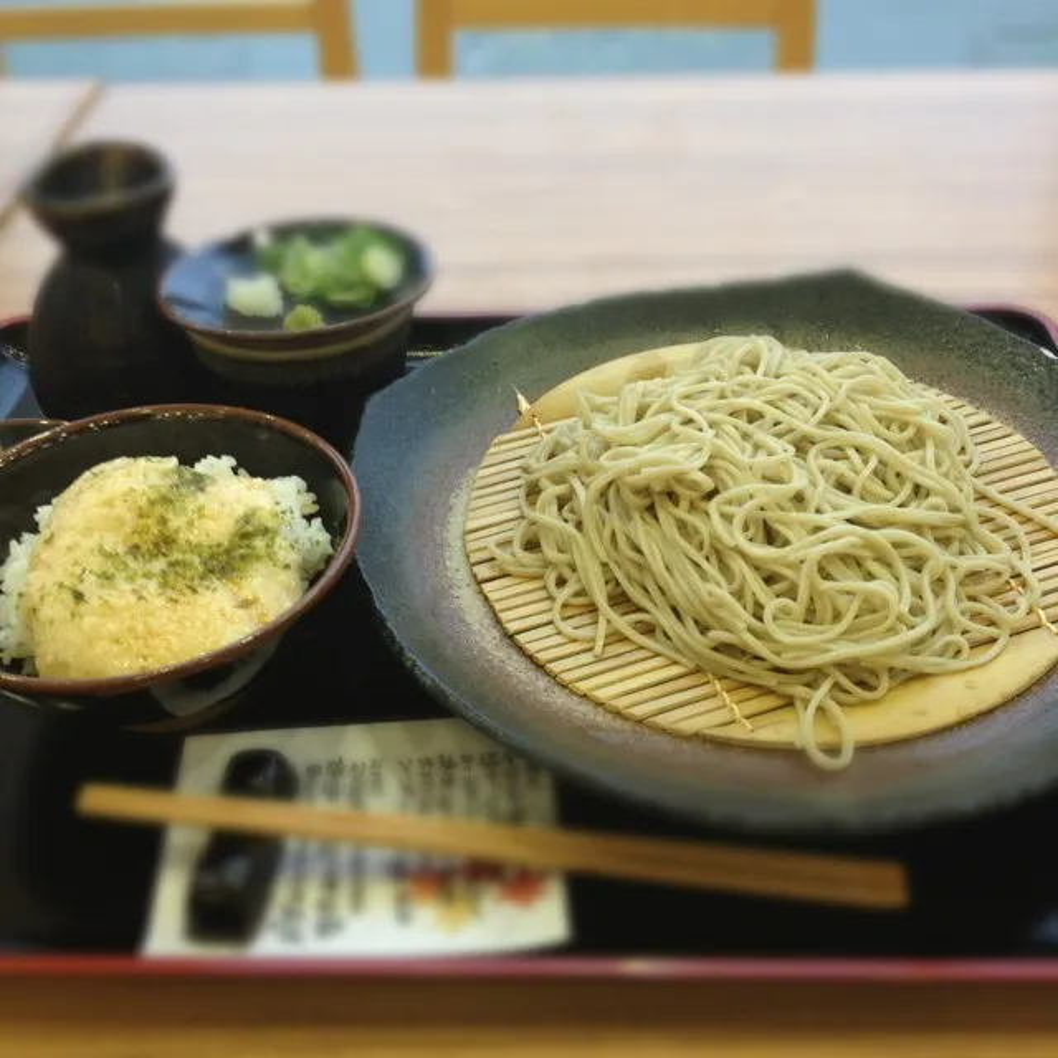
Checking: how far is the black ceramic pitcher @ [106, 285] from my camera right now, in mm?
591 mm.
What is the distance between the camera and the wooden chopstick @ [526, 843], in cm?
46.4 cm.
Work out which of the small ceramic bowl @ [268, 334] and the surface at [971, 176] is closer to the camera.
The small ceramic bowl @ [268, 334].
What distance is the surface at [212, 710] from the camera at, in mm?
502 mm.
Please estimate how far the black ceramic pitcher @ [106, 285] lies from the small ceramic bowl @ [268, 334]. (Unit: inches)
2.5 in.
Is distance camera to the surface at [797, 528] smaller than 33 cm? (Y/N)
N.
